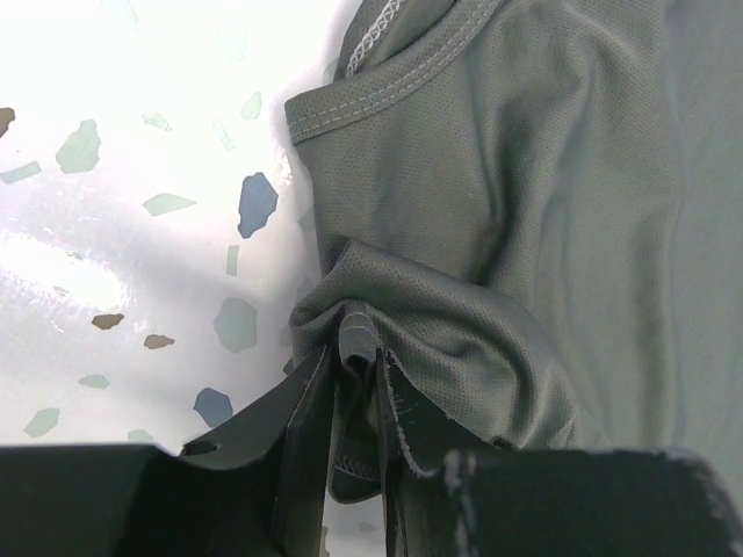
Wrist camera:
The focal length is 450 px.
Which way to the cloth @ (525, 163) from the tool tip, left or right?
Right
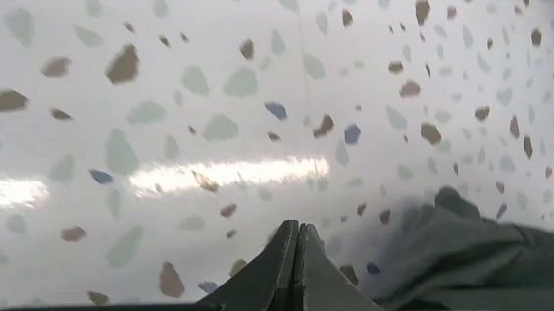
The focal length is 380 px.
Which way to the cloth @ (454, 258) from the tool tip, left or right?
Right
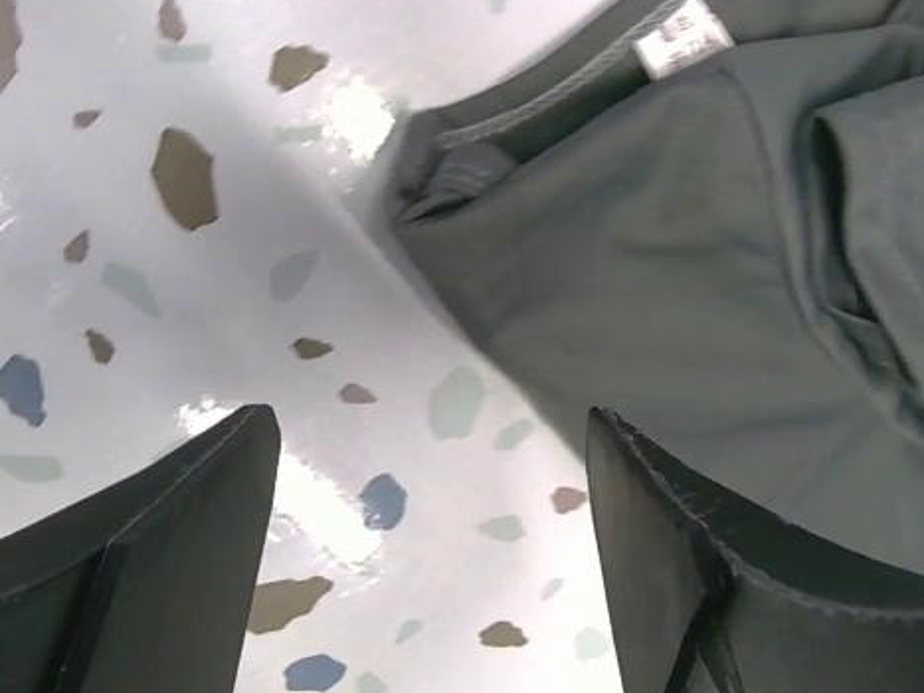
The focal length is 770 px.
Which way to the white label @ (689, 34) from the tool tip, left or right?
Right
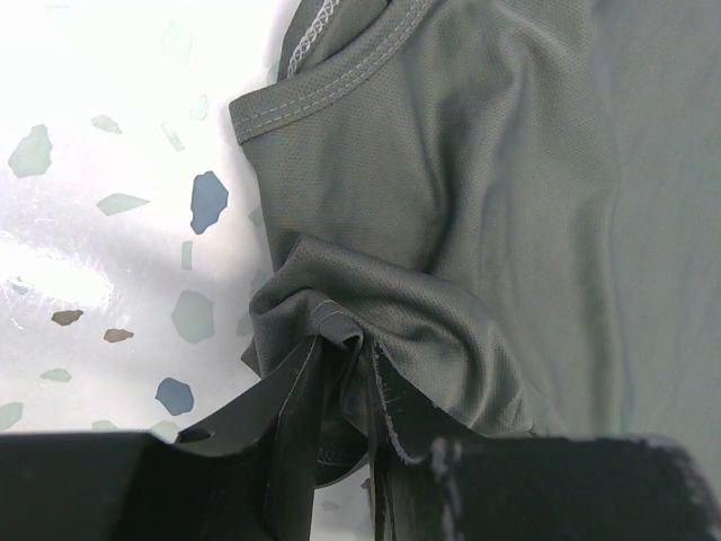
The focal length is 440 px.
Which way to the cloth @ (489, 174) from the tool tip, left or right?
Right
